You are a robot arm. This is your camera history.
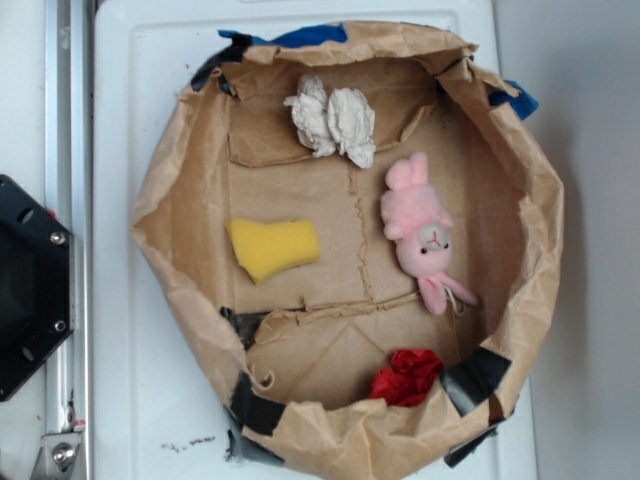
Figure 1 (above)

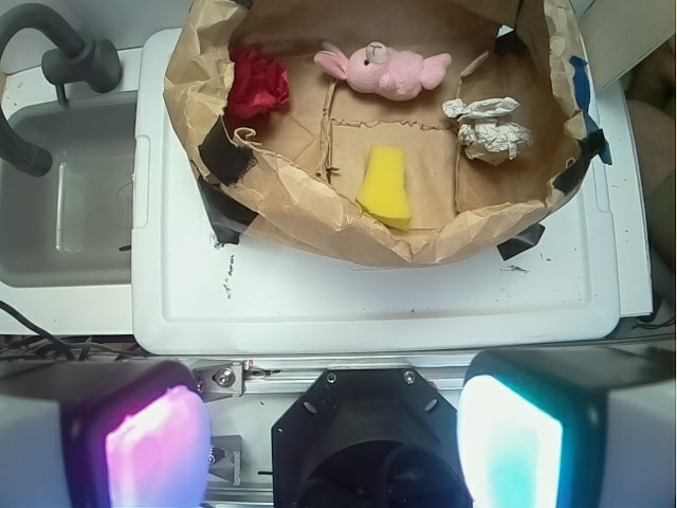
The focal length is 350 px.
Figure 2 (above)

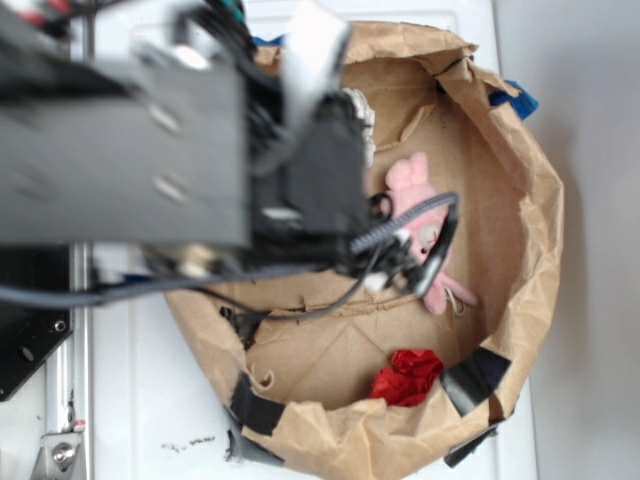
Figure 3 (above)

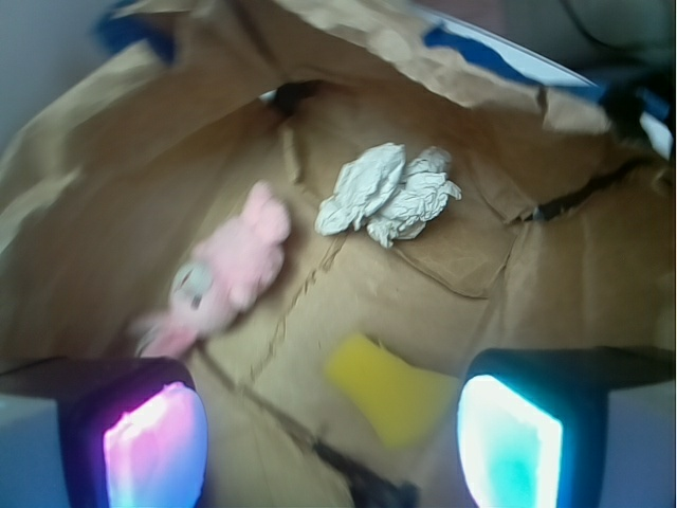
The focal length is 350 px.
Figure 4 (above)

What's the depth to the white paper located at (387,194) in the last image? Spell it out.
one hundred fifty millimetres

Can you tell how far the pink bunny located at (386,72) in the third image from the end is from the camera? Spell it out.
two hundred sixty-seven millimetres

